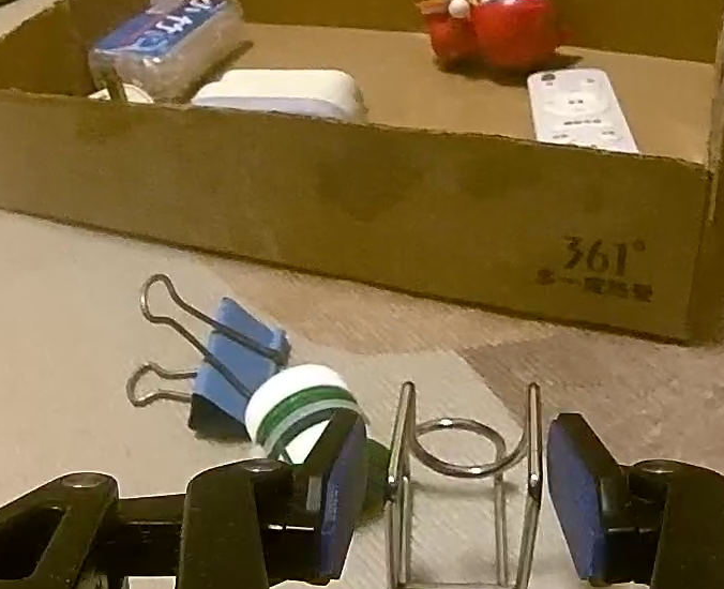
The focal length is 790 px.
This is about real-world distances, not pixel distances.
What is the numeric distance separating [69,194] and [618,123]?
0.233 metres

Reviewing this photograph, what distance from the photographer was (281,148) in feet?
0.833

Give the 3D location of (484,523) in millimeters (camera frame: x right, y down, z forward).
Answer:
(32, 61, 206)

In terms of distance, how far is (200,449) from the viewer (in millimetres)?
237

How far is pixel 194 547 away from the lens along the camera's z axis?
8.0 cm

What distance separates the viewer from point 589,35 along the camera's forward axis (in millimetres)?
397

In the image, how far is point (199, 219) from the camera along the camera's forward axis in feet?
0.970

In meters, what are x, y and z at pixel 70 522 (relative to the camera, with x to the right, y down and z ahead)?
(-0.033, 0.025, 0.083)

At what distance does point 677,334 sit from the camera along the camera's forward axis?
0.239 meters

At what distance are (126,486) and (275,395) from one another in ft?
0.197

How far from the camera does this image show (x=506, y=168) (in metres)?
0.224

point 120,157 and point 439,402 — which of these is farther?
point 120,157

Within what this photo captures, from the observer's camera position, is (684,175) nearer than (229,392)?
Yes

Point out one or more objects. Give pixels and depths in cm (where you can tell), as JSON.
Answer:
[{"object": "small green-and-white bottle", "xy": [304, 410]}, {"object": "bent wire holder", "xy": [397, 528]}, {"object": "open cardboard box", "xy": [352, 207], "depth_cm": 25.9}, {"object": "blue binder clip", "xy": [235, 357], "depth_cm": 24.5}, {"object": "white remote", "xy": [583, 110], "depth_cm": 32.5}, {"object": "red toy", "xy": [497, 30], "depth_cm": 36.5}]

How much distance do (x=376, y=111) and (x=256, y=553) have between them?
1.058ft

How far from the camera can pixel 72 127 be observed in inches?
11.51

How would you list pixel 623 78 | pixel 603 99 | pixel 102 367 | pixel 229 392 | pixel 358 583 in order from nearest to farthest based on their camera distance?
pixel 358 583 < pixel 229 392 < pixel 102 367 < pixel 603 99 < pixel 623 78

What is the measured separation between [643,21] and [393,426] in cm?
26.7
